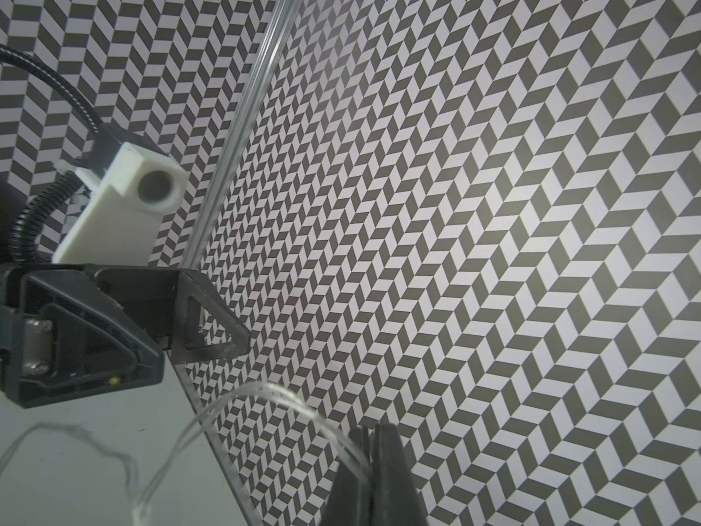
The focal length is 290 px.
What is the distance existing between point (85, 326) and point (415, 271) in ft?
1.164

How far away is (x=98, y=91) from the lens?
50.2cm

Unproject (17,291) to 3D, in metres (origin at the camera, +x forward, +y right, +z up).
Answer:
(0.151, -0.171, -0.014)

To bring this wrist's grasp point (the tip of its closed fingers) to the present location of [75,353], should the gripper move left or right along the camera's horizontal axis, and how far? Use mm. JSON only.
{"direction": "left", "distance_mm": 149}

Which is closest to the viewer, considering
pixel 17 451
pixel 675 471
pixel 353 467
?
pixel 353 467

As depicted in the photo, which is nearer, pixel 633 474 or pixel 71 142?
pixel 633 474

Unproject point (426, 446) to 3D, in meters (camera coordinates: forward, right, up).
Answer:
(0.392, 0.103, -0.233)

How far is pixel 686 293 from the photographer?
27.2 cm

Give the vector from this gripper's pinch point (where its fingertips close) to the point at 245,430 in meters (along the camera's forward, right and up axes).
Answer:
(0.498, -0.215, -0.268)

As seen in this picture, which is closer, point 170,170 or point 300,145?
point 170,170

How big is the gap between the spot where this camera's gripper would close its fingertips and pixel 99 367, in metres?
0.145

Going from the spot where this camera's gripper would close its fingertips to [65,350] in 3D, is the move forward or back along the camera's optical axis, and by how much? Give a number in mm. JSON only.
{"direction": "forward", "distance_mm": 59}

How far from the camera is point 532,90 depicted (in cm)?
35.9

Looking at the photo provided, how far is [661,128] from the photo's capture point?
295mm

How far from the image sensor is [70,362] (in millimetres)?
153

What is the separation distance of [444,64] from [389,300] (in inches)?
12.66

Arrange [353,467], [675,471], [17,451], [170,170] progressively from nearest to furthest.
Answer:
[353,467] → [170,170] → [675,471] → [17,451]

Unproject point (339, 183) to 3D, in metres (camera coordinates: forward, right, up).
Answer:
(0.506, -0.017, 0.126)

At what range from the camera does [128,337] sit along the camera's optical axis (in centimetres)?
14.3

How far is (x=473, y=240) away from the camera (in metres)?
0.381

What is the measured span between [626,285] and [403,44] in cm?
41.6

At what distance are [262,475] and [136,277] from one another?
51.8 cm

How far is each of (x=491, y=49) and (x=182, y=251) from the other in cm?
73.7

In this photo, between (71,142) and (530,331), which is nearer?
(530,331)

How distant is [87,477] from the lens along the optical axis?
1.549ft

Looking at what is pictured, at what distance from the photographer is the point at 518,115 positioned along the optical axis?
366 millimetres

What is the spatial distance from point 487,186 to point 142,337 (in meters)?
0.384
